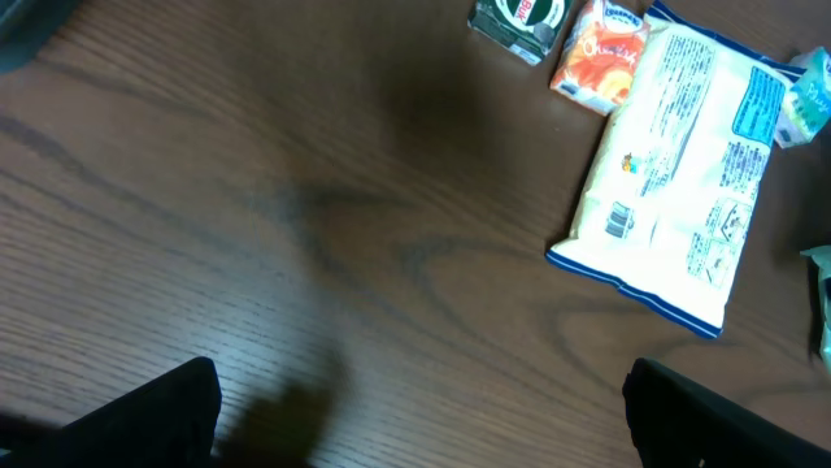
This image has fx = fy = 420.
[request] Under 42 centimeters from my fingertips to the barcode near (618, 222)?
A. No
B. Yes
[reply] B
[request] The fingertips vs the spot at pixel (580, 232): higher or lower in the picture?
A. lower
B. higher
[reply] A
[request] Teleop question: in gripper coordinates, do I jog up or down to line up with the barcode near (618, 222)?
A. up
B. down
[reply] B
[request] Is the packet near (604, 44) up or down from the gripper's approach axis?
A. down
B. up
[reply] B
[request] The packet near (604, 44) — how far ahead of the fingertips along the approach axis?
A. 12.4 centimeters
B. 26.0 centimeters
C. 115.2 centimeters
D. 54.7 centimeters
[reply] B
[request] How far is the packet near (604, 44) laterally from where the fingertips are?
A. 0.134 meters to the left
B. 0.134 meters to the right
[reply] B
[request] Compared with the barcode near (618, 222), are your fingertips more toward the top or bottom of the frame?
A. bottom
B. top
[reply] A
